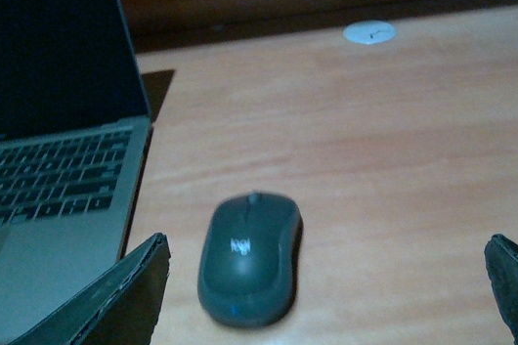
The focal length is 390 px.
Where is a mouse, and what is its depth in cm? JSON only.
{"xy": [248, 260], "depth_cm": 22.0}
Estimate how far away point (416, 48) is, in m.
0.47
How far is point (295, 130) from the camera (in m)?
0.37
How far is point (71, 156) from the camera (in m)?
0.35
